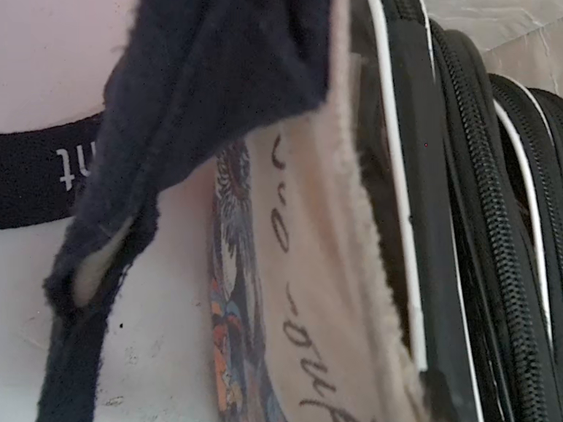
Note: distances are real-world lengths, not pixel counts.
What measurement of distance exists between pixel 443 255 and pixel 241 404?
13.1cm

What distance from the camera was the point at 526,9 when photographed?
17.7 cm

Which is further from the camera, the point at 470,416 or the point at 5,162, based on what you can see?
the point at 5,162

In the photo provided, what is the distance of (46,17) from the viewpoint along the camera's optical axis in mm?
246

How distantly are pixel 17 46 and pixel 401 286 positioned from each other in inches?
8.11

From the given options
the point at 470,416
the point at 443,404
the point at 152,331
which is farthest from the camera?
the point at 152,331

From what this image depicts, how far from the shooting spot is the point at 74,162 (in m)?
0.242

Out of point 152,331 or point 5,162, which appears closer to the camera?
point 5,162

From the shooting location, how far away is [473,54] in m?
0.135

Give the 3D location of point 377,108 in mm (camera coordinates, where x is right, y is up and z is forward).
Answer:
(24, 24, 118)

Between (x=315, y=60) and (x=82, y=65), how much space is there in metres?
0.211

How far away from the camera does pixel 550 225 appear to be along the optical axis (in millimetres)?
142

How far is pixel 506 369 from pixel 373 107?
74 millimetres

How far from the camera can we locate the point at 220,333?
10.11 inches

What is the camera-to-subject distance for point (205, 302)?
10.54 inches

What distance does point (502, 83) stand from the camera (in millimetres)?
144

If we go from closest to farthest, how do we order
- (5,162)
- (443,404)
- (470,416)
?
(443,404), (470,416), (5,162)

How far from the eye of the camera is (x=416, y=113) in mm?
117

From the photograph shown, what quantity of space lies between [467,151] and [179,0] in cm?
8.8

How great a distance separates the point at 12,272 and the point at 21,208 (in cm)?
2.3

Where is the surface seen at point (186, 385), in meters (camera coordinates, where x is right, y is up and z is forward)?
(-0.039, -0.073, 0.259)

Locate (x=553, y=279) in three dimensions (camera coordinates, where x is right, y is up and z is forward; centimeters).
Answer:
(8.2, -2.0, 13.8)

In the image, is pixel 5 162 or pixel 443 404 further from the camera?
pixel 5 162
